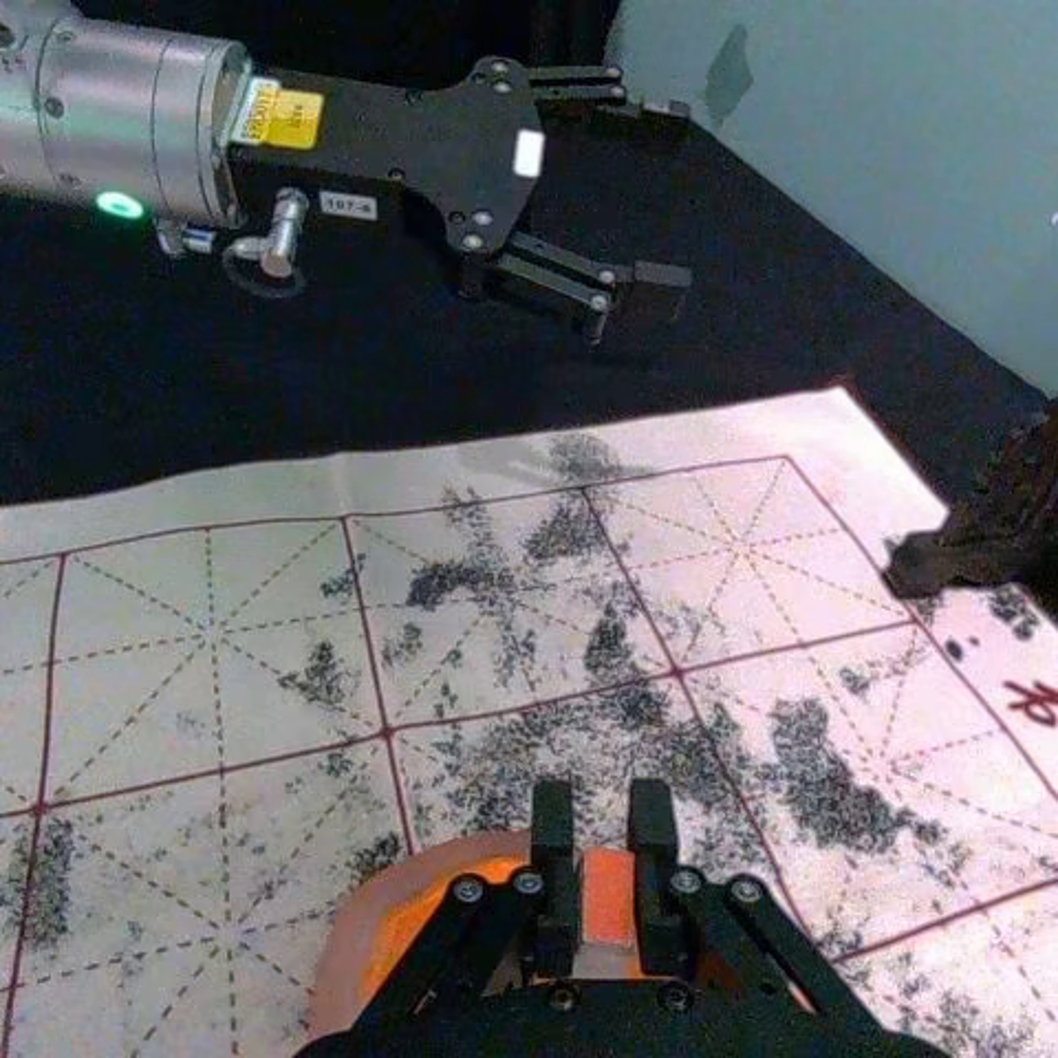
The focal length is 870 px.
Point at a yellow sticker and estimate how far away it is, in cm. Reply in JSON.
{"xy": [283, 115], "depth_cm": 27.0}
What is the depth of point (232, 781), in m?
0.253
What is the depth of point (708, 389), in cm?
42.1
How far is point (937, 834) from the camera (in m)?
0.256
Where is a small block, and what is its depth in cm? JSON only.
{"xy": [609, 900], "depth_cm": 15.1}
